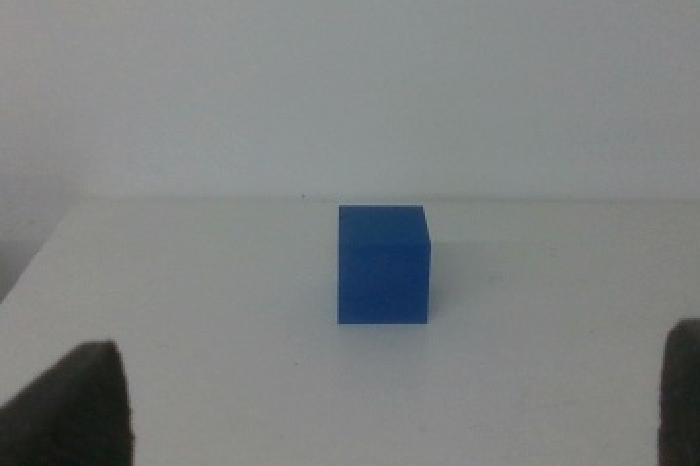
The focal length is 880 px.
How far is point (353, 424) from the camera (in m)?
0.419
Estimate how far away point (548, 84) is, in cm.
61.8
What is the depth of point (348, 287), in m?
0.486
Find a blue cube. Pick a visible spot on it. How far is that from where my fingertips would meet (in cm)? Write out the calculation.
Where the fingertips would meet: at (411, 386), depth ≈ 11.9 cm
Blue cube: at (385, 266), depth ≈ 47.8 cm
Forward = object depth - fingertip depth = 47.8 - 11.9 = 35.9 cm
Right of the fingertips ≈ -0.3 cm
Down from the fingertips ≈ 2.1 cm
Distance = √(forward² + right² + down²) = √(35.9² + (-0.3)² + 2.1²) = 36.0 cm
